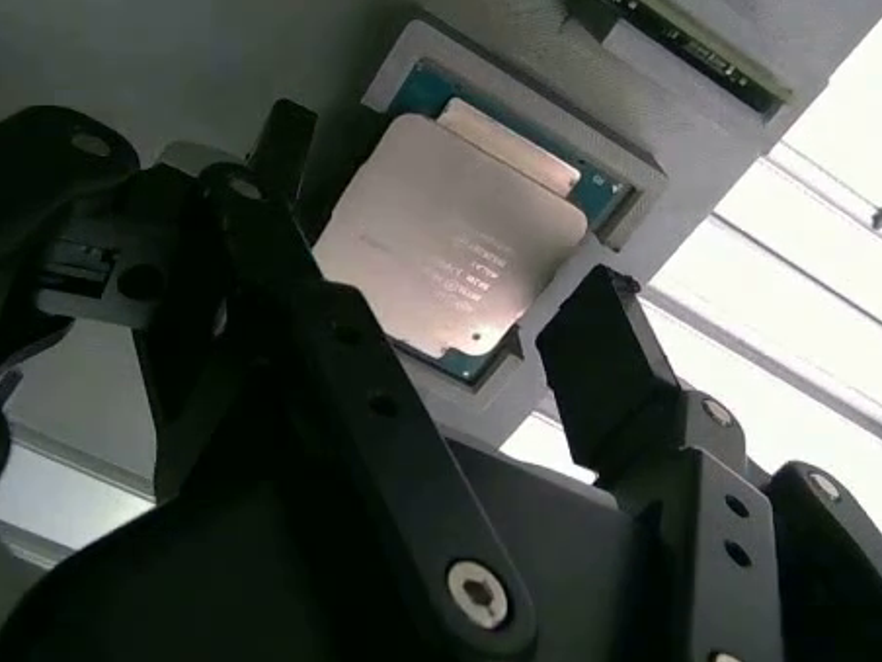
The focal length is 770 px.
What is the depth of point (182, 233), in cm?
10.6
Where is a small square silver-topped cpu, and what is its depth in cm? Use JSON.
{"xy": [451, 241], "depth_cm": 14.6}
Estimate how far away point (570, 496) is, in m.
0.088
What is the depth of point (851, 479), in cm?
20.4
